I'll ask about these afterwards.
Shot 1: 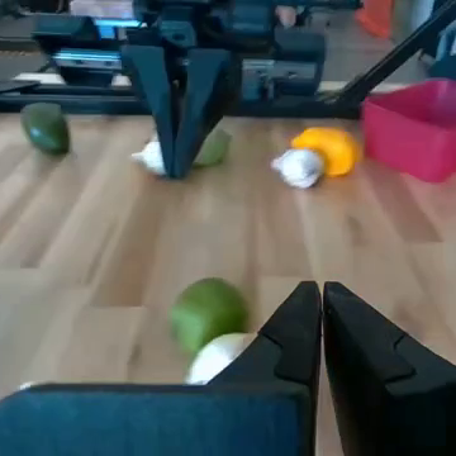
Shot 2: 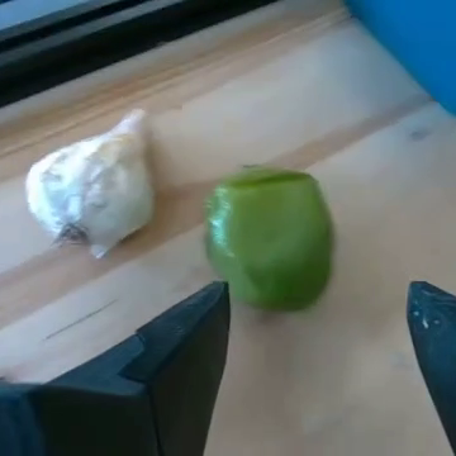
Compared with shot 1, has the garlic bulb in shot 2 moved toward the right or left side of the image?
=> Left
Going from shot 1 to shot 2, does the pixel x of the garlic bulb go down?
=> Yes
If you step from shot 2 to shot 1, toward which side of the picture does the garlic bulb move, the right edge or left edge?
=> Right edge
